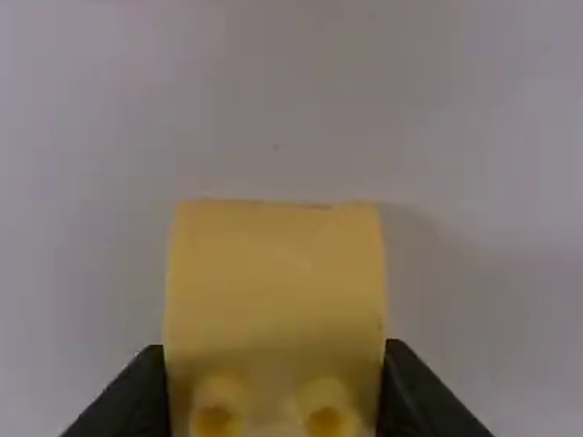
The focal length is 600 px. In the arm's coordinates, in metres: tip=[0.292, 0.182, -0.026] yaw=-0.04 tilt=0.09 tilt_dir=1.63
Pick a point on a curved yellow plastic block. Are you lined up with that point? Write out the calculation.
Curved yellow plastic block: pixel (274, 280)
Where the gripper would land: (278, 375)
Error right in the picture ~ -0.001 m
Error up in the picture ~ 0.021 m
Picture right, in the arm's axes = (cos(yaw), sin(yaw)) = (cos(-0.04), sin(-0.04)) = (0.999, -0.040)
Picture up, in the arm's axes = (-sin(yaw), cos(yaw)) = (0.040, 0.999)
Move = error right * picture right + error up * picture up = -0.001 * (0.999, -0.040) + 0.021 * (0.040, 0.999) = (0.000, 0.021) m
New position = tip + move = (0.292, 0.182) + (0.000, 0.021) = (0.292, 0.203) m
Length of the move = sqrt(0.000**2 + 0.021**2) = 0.021 m
Lined up (within 0.02 m)? 0.021 >= 0.02, so no
